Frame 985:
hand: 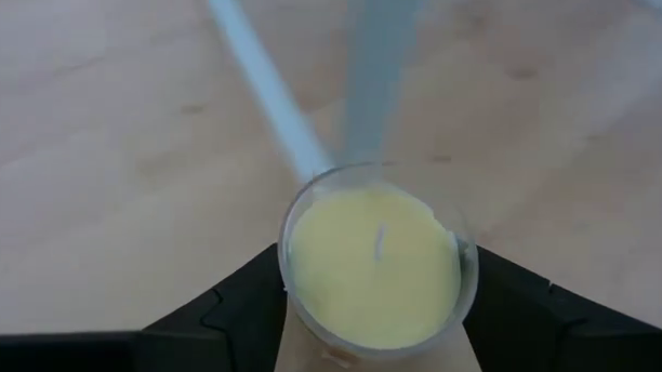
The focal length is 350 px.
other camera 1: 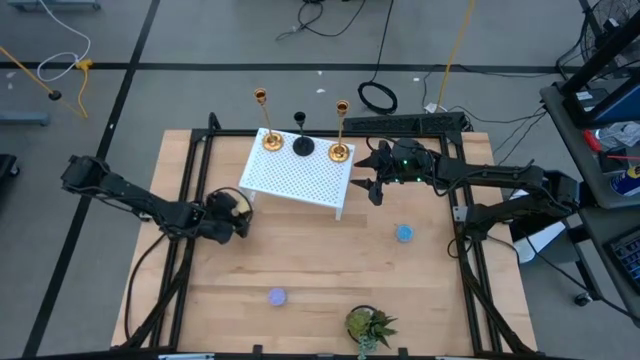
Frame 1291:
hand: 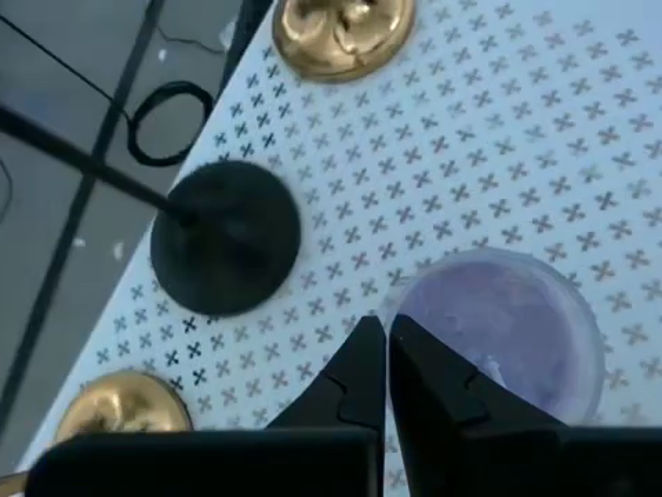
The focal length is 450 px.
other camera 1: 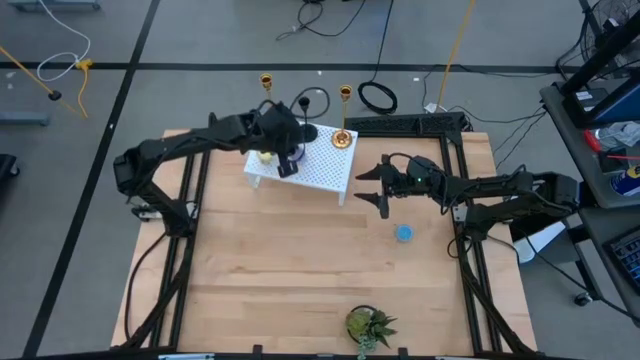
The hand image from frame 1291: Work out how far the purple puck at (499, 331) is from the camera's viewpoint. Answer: 15.3cm.
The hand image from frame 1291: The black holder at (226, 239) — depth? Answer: 17.3cm.
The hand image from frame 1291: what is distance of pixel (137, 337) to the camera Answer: 19.4cm.
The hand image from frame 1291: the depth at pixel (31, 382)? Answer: 139.3cm.
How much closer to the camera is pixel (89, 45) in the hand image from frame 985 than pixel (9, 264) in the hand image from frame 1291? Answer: 138.1cm.
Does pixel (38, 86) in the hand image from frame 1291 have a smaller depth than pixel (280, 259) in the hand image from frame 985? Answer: No.
